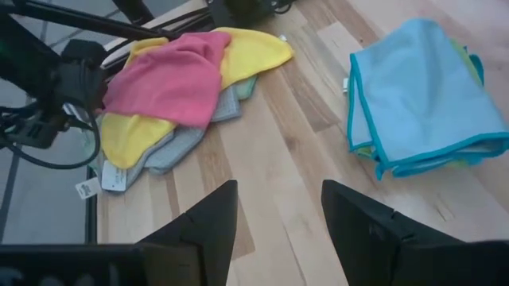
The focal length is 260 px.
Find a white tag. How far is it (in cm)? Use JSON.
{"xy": [114, 183], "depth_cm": 40.2}
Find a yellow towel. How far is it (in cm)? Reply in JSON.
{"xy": [257, 52], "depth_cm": 44.6}
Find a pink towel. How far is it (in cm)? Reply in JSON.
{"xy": [165, 87], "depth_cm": 40.7}
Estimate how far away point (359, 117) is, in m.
0.320
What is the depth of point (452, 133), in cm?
25.4
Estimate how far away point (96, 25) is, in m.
0.427
